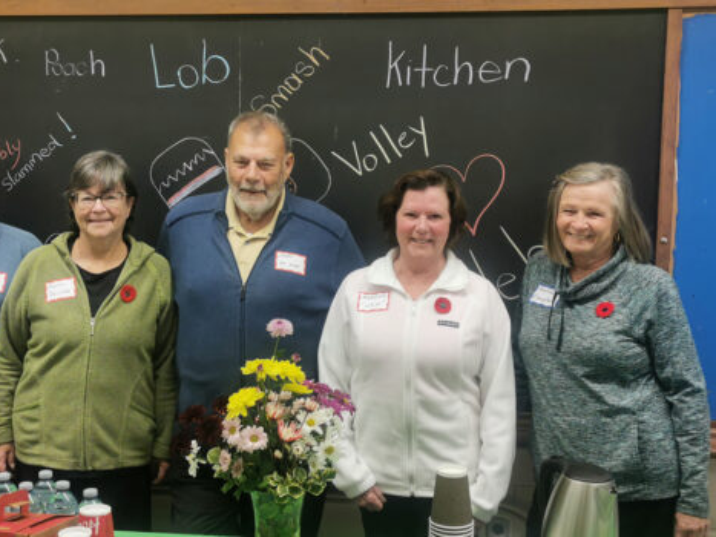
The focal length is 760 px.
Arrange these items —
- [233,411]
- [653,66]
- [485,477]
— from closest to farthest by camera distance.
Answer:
[233,411], [485,477], [653,66]

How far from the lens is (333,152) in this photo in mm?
2603

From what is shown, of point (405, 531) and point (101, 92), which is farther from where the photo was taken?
point (101, 92)

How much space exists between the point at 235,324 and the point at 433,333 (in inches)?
22.2

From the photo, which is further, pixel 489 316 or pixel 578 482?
pixel 489 316

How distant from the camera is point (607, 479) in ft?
5.58

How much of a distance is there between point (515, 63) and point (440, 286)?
3.03 ft

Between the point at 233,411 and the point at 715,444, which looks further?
the point at 715,444

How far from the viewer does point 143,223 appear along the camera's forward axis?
264cm

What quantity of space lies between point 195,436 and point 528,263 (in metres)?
1.32

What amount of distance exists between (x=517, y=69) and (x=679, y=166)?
24.0 inches

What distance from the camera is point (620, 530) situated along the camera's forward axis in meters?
2.17

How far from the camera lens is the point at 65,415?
6.82 feet

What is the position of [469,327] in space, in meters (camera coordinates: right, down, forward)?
(0.29, 0.16, 2.06)

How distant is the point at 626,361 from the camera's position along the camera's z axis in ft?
6.82

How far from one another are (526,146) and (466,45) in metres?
0.39

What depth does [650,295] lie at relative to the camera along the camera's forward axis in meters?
2.08

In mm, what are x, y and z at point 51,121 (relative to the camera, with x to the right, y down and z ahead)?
(-1084, -518, 2588)

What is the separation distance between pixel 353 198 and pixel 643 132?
37.9 inches

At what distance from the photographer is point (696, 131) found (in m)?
2.57

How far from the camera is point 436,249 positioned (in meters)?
2.09

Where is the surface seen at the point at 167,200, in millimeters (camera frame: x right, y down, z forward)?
(-671, -240, 2619)

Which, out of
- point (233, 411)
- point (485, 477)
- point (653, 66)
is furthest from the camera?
point (653, 66)
